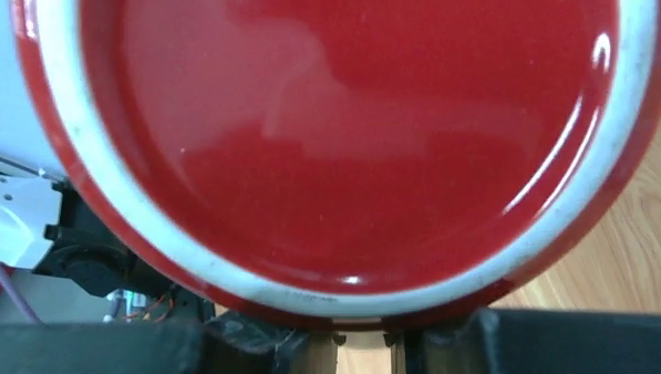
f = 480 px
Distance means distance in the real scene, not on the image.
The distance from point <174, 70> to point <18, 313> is 77.7 centimeters.
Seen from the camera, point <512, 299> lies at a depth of 31.9 centimeters.
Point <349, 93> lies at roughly 7.9 centimeters from the camera.
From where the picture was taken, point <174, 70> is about 8.1 centimeters away.
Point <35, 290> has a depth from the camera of 70.6 centimeters.
